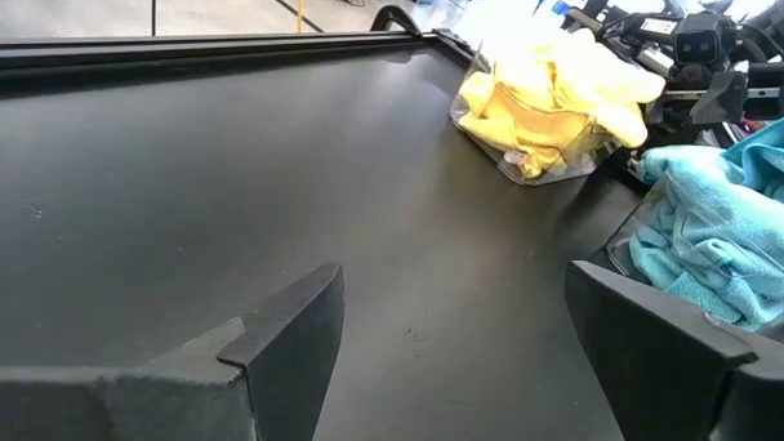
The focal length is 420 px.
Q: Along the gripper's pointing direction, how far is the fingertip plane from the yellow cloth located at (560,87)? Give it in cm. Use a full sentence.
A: The approach-axis offset between the TCP and the yellow cloth located at (560,87) is 36.1 cm.
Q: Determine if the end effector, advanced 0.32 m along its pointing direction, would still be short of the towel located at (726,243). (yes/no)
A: No
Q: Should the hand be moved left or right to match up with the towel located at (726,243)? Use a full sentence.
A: Relative to the end effector, the towel located at (726,243) falls on the right.
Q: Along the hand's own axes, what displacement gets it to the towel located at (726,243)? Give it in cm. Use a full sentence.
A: Move 27.1 cm to the right, 9.8 cm down and 24.8 cm forward.
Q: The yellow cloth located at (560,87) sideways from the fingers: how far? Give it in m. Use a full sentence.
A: The lateral offset of the yellow cloth located at (560,87) from the gripper fingertips is 0.140 m to the right.
